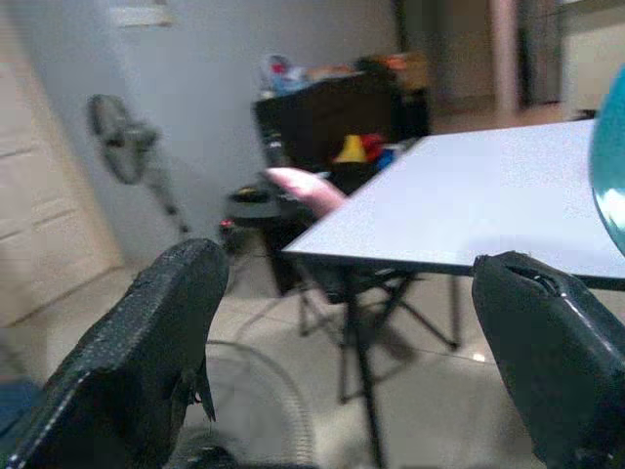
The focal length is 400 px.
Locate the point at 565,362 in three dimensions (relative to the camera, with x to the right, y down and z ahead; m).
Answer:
(0.042, 0.021, 0.066)

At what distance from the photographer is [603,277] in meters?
0.383

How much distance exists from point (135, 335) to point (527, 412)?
0.246 ft

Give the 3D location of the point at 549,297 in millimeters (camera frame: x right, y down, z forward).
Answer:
(42, 11, 72)

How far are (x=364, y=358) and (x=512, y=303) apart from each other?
2.193 ft

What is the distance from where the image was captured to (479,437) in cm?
92.2

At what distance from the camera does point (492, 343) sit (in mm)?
91

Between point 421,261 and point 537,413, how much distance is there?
1.422 ft

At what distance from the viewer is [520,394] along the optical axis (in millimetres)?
81

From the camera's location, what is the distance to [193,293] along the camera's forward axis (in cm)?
7.9

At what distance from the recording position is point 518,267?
8.4cm

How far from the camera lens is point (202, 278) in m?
0.084

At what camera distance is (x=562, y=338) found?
67 millimetres

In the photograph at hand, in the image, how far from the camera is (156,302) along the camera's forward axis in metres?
0.068

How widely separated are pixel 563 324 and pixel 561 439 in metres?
0.020

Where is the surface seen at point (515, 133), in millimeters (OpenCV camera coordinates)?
(450, -234, 895)

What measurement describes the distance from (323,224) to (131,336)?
2.167ft

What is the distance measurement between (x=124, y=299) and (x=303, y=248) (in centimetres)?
57.6
